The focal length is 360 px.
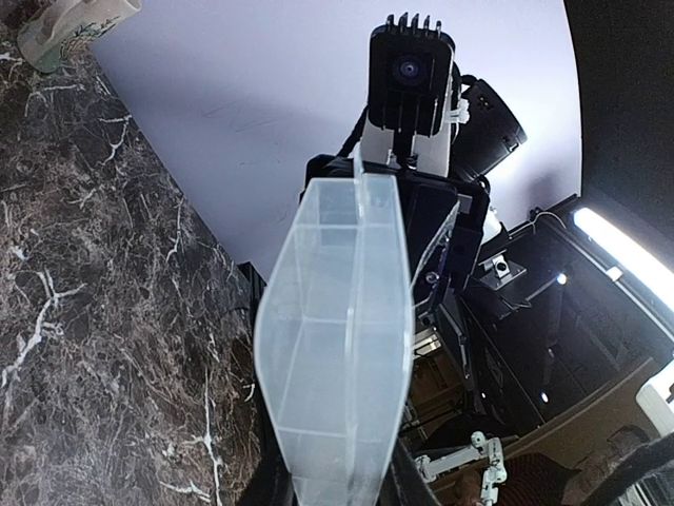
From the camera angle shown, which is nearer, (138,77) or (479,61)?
(138,77)

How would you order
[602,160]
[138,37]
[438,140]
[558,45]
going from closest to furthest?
1. [438,140]
2. [138,37]
3. [558,45]
4. [602,160]

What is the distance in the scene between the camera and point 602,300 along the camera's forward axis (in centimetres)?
297.8

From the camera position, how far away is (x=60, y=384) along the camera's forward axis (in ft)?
0.67

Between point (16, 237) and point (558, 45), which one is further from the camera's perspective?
point (558, 45)

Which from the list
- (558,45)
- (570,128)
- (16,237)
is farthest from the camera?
(570,128)

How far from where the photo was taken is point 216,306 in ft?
1.77

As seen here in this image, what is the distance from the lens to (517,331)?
475.9cm

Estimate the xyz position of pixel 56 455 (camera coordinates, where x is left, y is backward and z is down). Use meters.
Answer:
(0.180, -0.167, 0.134)

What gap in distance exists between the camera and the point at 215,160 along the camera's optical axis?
2.194 ft

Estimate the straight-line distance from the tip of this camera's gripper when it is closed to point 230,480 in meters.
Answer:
0.33

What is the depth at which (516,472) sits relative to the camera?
0.89 meters

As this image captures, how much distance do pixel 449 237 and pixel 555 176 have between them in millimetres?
913

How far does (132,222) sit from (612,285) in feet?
3.01

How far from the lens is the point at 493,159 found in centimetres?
22.4

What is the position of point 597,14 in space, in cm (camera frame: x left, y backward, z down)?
(-196.9, -171.1, -175.0)

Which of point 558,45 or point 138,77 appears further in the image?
point 558,45

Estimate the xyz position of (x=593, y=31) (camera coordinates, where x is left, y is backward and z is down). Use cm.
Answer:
(-200.4, -184.7, -168.2)

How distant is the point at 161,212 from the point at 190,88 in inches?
10.11

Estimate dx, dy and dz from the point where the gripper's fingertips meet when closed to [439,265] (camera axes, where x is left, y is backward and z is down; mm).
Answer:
(-54, -85, -49)

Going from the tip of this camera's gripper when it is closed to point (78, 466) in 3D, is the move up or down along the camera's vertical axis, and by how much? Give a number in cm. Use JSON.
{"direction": "down", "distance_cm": 9.3}

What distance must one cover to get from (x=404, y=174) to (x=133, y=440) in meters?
0.29

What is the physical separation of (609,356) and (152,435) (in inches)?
166.36

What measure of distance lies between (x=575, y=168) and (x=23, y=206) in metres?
1.16

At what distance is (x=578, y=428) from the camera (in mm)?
1940

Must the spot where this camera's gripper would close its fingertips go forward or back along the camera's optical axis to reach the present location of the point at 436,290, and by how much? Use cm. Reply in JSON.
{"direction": "forward", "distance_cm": 9.2}

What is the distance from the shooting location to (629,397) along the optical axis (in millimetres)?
1824
